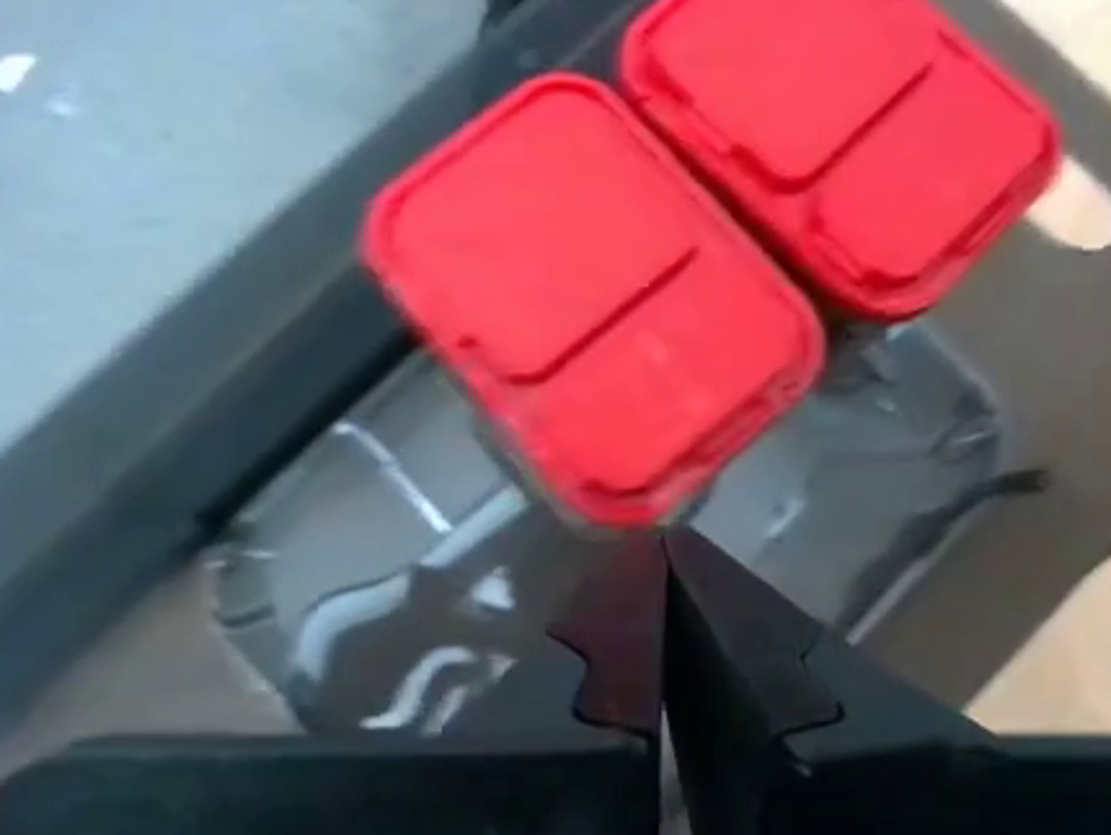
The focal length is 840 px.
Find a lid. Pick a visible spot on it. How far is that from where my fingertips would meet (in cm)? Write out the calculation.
Where the fingertips would meet: at (650, 575), depth ≈ 11.0 cm
Lid: at (621, 327), depth ≈ 12.0 cm
Forward = object depth - fingertip depth = 12.0 - 11.0 = 1.0 cm
Right of the fingertips ≈ -0.3 cm
Down from the fingertips ≈ -3.4 cm
Straight-line distance = √(forward² + right² + down²) = √(1.0² + (-0.3)² + (-3.4)²) = 3.6 cm
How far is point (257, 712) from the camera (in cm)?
19.0
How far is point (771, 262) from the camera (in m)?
0.131
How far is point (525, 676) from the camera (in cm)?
6.8
